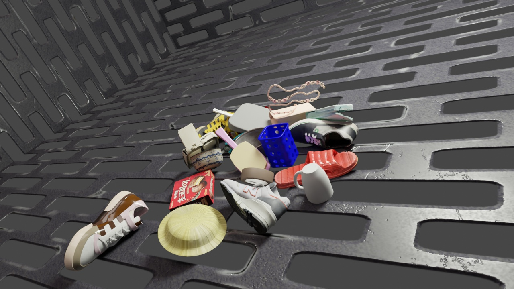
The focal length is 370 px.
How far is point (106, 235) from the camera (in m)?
1.077
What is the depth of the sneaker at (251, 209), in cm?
101.2
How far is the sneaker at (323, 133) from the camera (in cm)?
115.5
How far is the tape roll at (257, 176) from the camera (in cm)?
106.0
